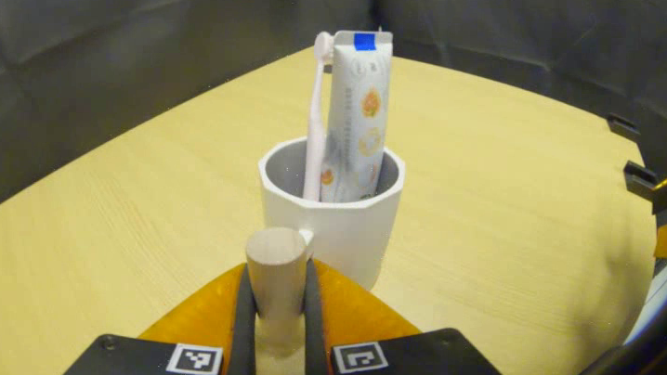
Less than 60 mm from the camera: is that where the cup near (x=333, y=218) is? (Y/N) N.
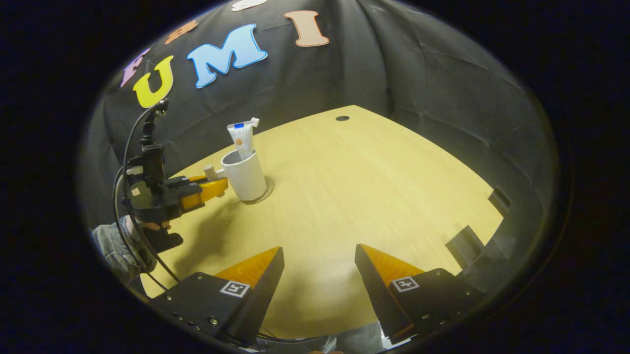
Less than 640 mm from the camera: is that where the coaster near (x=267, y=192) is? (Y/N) Y.
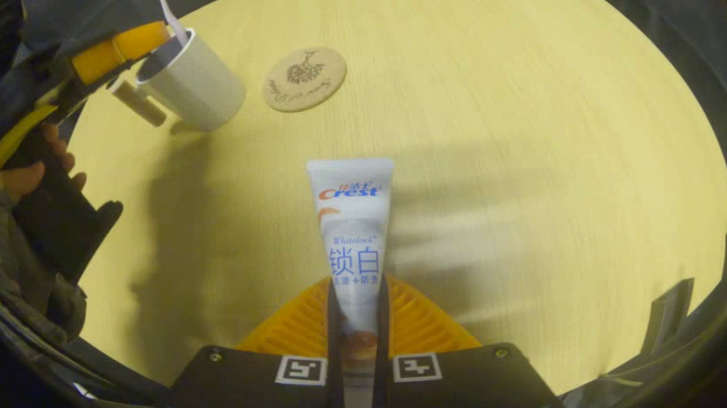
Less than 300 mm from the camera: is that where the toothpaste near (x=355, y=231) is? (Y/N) Y.
